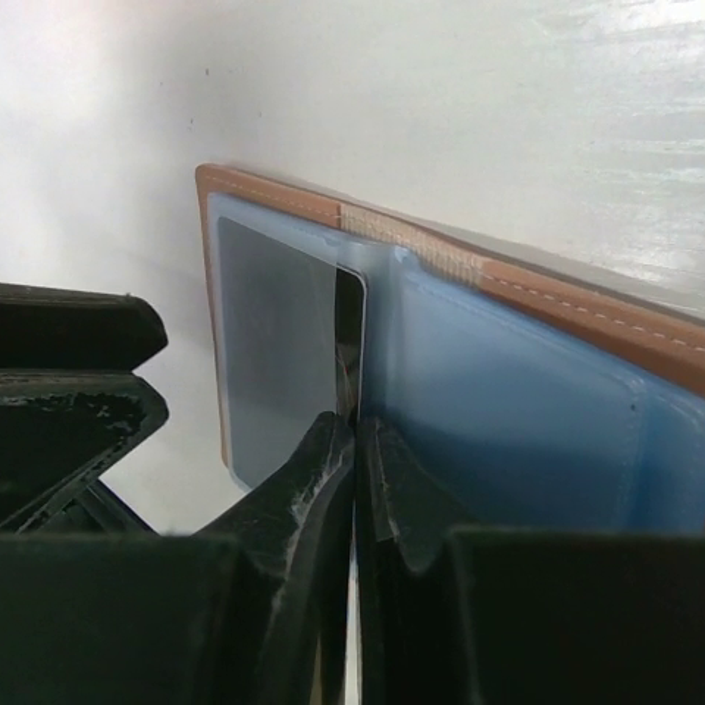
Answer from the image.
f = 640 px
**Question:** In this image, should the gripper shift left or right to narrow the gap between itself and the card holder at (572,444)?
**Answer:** Right

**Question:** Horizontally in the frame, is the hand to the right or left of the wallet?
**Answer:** Left

